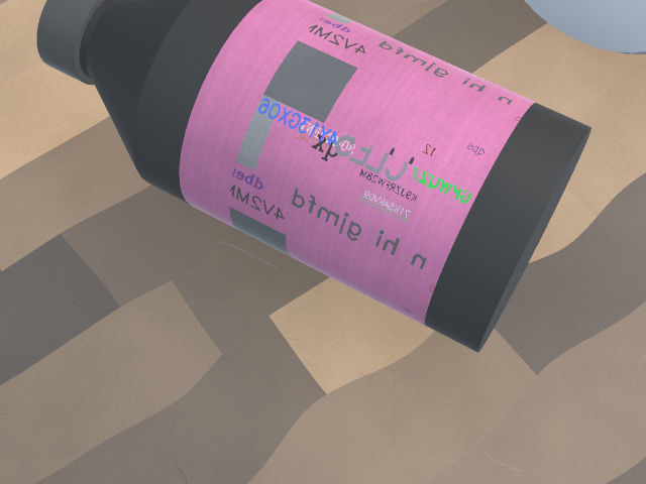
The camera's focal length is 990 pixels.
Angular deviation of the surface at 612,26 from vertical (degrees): 0
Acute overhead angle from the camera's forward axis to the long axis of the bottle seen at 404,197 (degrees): 60
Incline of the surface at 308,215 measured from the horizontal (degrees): 65
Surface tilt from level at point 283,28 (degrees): 12
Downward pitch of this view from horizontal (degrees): 63
